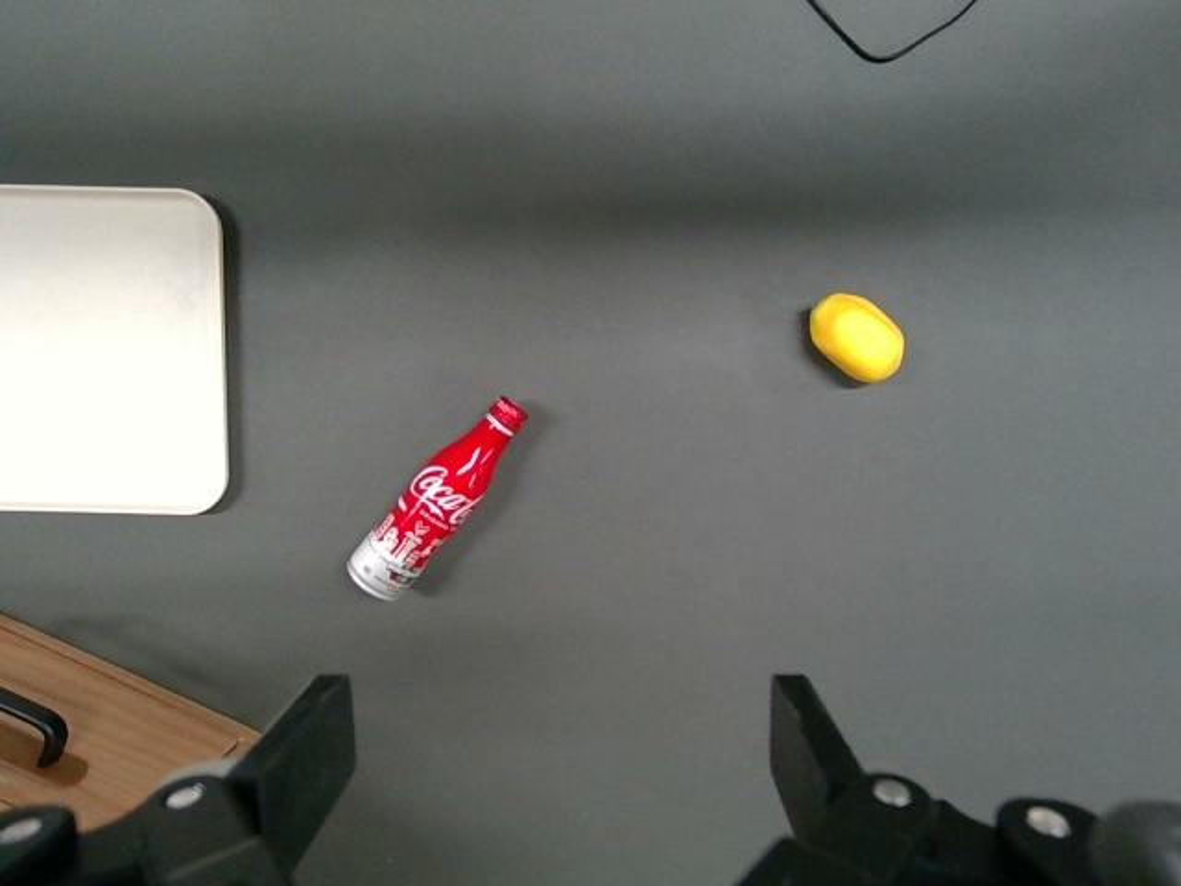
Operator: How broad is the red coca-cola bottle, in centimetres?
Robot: about 5.2 cm
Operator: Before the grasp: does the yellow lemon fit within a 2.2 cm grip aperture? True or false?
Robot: false
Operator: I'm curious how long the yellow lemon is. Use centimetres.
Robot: about 8.1 cm
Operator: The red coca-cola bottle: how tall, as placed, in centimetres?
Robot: about 4.2 cm
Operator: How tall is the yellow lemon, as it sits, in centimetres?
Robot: about 4.3 cm
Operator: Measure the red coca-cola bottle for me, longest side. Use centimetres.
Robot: about 19.8 cm
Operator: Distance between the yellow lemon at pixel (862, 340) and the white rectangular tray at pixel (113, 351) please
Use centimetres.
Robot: about 61.5 cm
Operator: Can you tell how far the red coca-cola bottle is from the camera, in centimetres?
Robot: about 56.6 cm
